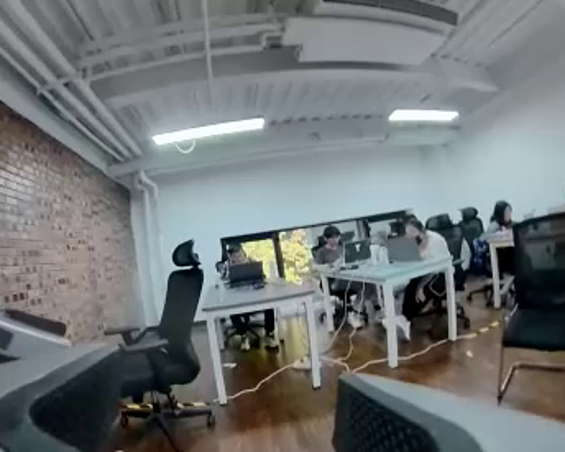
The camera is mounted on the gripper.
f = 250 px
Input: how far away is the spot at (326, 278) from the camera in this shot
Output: I'd say 286.3 centimetres.
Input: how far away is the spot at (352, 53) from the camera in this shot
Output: I'd say 200.8 centimetres.
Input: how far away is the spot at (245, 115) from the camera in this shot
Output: I'd say 328.2 centimetres.
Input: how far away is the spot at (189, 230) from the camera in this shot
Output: I'd say 358.1 centimetres.
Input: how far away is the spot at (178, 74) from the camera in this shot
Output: I'd say 190.5 centimetres.
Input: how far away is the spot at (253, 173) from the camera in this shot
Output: I'd say 388.1 centimetres.
